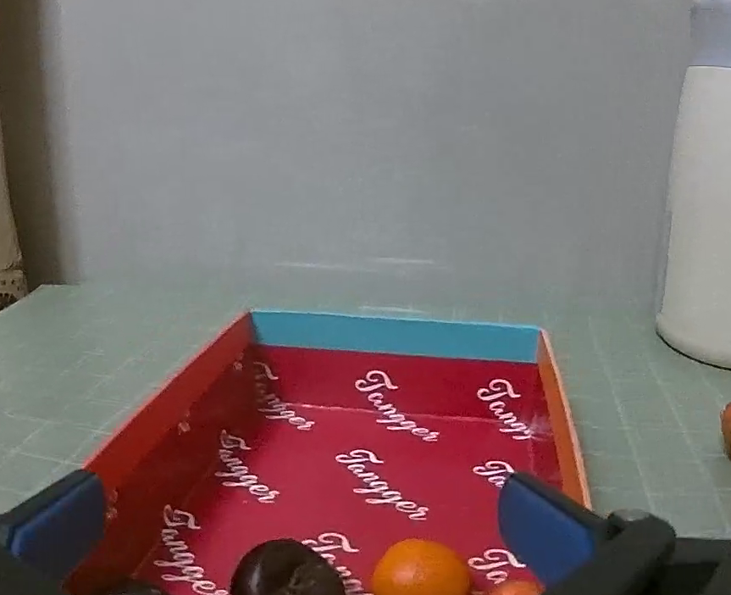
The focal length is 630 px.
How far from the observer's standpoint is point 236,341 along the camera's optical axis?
33.1 centimetres

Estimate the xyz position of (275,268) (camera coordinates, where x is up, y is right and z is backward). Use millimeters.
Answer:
(29, -88, -614)

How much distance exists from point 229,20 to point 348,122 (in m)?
0.15

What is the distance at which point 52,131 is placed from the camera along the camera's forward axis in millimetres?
622

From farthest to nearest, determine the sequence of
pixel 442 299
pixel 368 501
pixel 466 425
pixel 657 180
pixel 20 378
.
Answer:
pixel 442 299 → pixel 657 180 → pixel 20 378 → pixel 466 425 → pixel 368 501

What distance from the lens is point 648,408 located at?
358 millimetres

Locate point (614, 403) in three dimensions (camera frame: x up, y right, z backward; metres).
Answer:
(-0.063, 0.156, -0.367)

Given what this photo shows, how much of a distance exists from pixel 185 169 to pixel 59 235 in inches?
7.19

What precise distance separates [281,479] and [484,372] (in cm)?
12.2

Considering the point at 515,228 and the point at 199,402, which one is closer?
the point at 199,402

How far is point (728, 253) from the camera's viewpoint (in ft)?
1.25

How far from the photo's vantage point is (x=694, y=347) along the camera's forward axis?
0.41 metres

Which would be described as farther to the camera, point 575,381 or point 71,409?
point 575,381

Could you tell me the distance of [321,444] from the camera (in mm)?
322

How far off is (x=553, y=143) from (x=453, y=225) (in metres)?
0.12

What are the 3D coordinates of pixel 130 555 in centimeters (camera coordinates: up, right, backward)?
(-10.0, -9.0, -21.9)

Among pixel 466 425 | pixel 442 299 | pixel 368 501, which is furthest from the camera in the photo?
pixel 442 299

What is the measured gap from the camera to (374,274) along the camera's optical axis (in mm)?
595

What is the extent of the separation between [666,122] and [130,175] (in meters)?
0.53

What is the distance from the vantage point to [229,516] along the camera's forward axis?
261 mm

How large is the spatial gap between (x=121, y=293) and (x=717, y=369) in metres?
0.54

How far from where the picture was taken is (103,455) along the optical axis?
8.16 inches

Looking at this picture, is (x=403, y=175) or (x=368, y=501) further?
(x=403, y=175)
